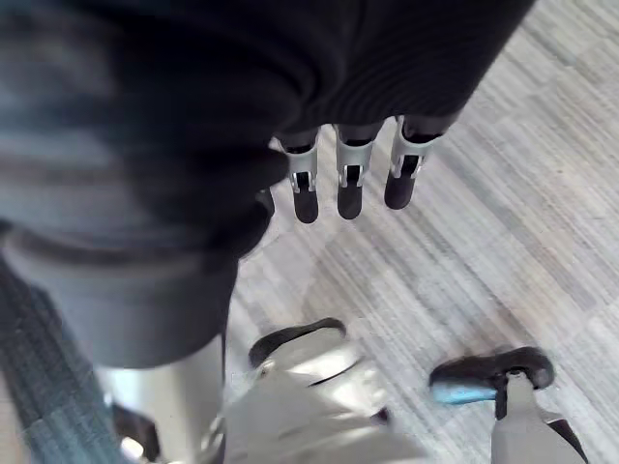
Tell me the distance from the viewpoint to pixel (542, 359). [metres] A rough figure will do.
Approx. 0.48 m.
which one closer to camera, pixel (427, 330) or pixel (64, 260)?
Pixel (64, 260).
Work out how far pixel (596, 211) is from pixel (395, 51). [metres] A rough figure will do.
Approx. 0.70 m.
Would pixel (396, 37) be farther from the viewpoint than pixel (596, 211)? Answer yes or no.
No.
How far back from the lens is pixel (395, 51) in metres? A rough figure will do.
Approx. 0.06 m.
